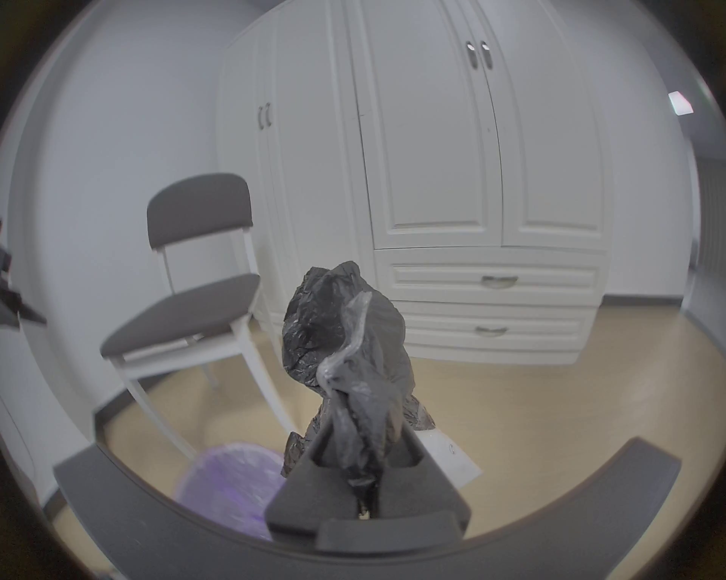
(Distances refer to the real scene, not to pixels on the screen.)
Q: Now find how far the spot at (304, 114) is from the spot at (505, 432).
A: 1.195 m
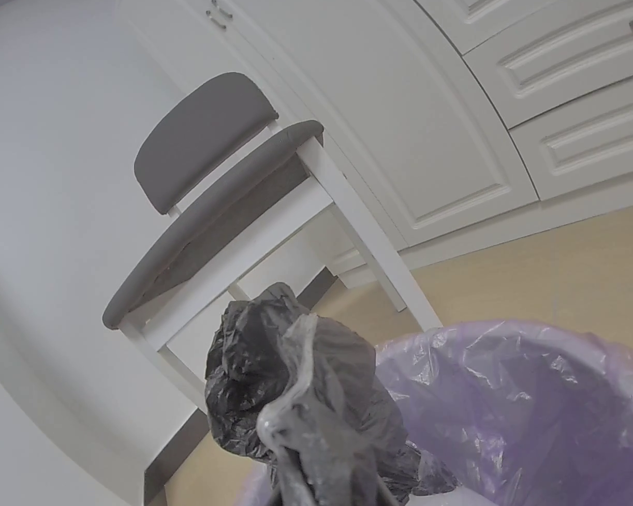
Q: Now find how far the spot at (189, 264) is from the spot at (342, 149).
A: 0.610 m
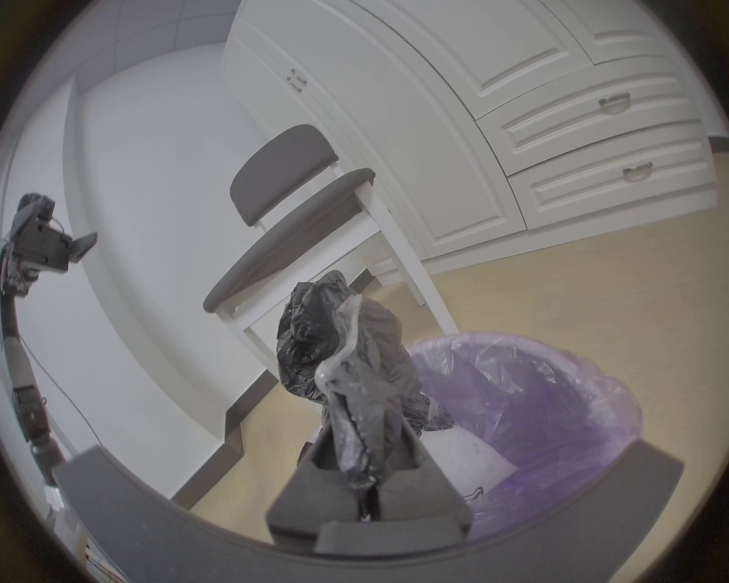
Q: Now find how far the spot at (382, 289) is from the spot at (246, 141).
A: 1.208 m
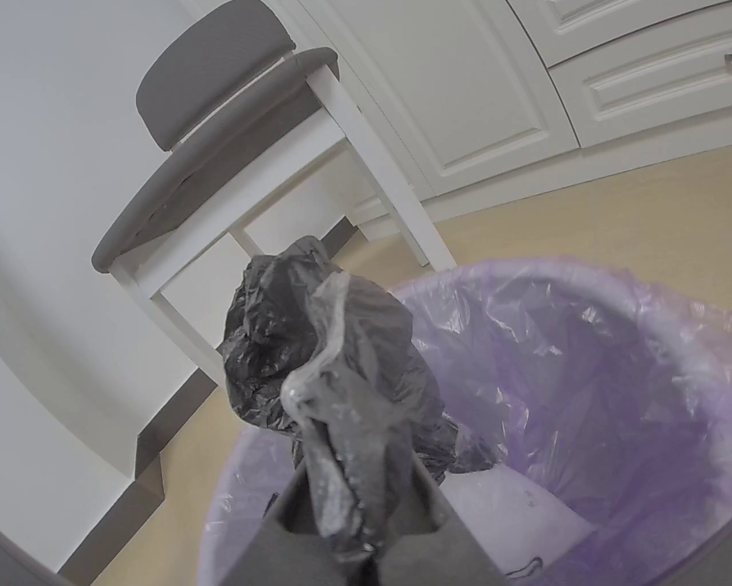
Q: Now find how far the spot at (249, 130) is from the spot at (527, 103).
A: 0.565 m
